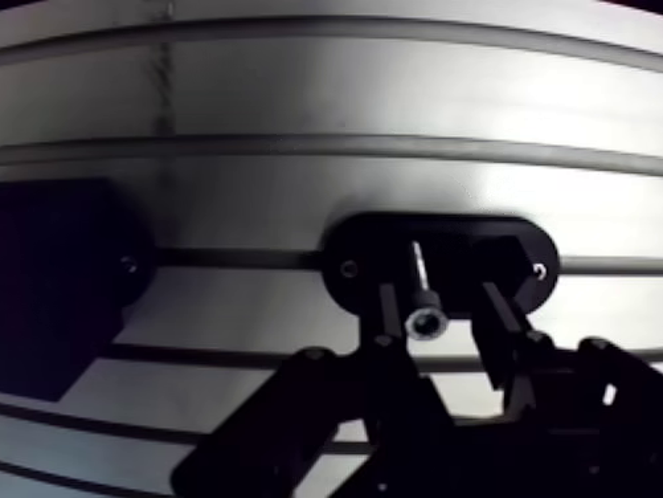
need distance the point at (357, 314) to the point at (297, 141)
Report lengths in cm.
approx. 7.8 cm
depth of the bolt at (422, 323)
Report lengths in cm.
approx. 17.4 cm
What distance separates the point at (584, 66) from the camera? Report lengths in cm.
approx. 19.3 cm
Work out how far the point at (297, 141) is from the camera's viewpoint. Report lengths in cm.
approx. 21.3 cm
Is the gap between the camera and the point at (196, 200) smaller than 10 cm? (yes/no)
no
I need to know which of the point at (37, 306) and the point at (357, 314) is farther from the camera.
the point at (357, 314)
